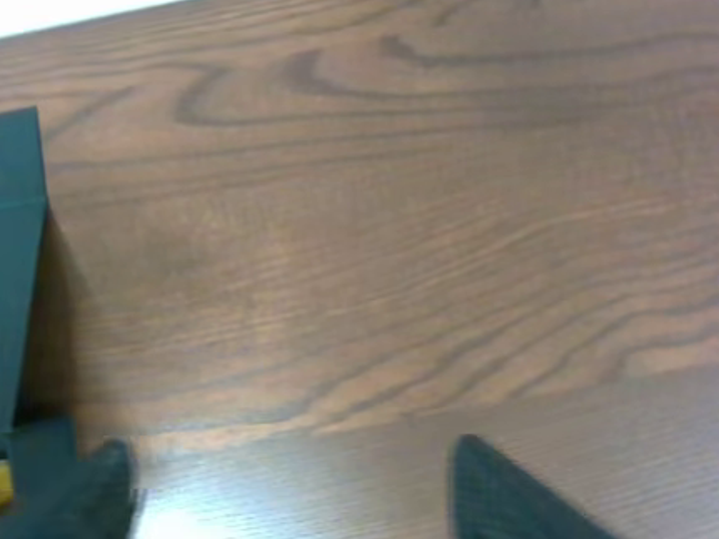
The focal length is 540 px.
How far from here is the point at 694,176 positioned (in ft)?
1.431

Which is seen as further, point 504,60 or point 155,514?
point 504,60

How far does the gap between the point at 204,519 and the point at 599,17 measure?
48.2 cm

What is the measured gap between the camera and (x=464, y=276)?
0.412 meters

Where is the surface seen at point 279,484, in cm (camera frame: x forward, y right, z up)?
(38.1, -5.8, -15.5)

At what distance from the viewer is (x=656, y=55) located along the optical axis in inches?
17.60

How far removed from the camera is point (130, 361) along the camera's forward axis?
1.257ft

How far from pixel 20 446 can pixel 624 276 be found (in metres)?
0.429

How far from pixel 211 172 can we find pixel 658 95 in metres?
0.344

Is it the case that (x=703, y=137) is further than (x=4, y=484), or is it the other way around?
(x=703, y=137)

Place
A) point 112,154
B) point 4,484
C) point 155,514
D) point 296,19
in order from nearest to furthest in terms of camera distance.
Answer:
point 4,484 → point 155,514 → point 112,154 → point 296,19

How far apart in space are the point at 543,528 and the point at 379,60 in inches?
16.19

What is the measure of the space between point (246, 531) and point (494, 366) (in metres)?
0.214

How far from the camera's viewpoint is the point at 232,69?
419 millimetres

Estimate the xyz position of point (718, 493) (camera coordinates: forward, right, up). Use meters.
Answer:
(0.407, 0.246, -0.155)

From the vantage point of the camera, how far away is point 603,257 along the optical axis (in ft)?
1.386

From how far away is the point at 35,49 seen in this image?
0.408 metres

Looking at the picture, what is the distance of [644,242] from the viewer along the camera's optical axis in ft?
1.399

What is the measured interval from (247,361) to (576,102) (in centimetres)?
31.5

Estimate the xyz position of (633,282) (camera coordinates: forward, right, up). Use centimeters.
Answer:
(42.2, 19.6, -1.0)

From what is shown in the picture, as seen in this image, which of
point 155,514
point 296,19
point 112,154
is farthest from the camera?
point 296,19

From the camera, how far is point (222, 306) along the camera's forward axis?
39.4 cm
